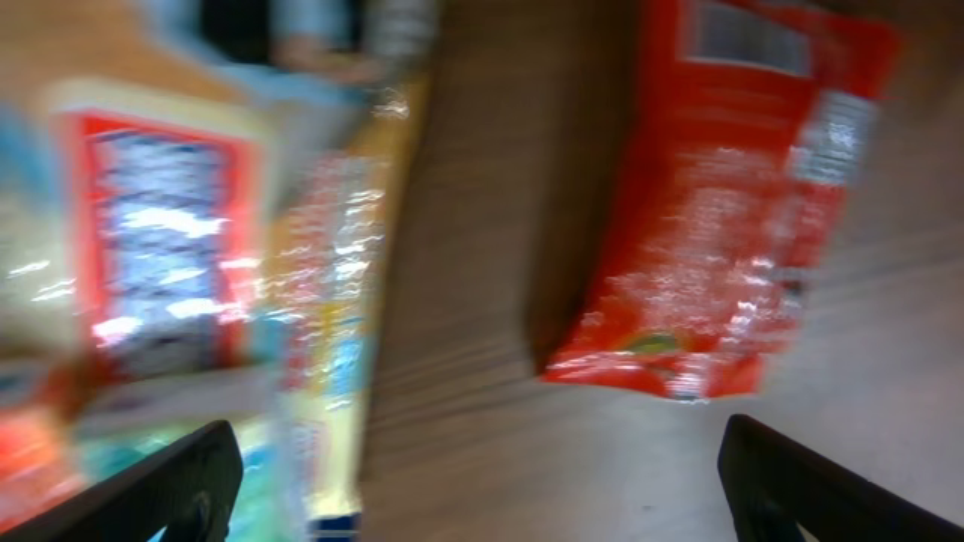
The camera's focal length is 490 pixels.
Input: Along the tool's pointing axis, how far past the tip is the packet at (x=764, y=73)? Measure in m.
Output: approximately 0.101 metres
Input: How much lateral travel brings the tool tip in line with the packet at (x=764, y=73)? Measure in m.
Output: 0.092 metres right
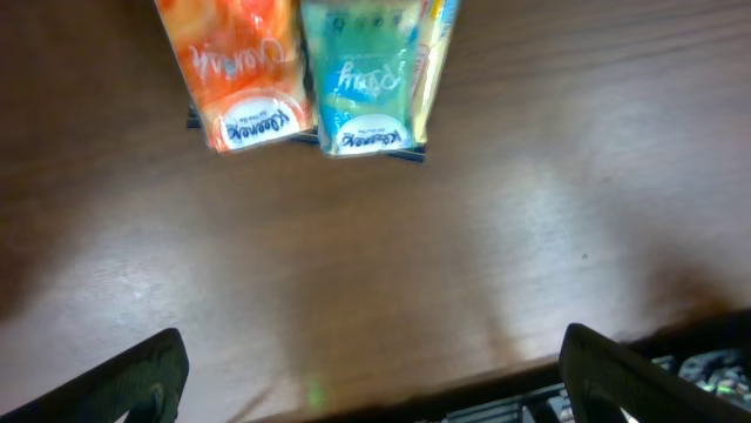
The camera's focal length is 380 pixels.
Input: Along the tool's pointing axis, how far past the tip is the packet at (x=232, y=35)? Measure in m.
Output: approximately 0.102 metres
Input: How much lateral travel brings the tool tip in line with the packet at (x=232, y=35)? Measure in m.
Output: 0.059 metres left
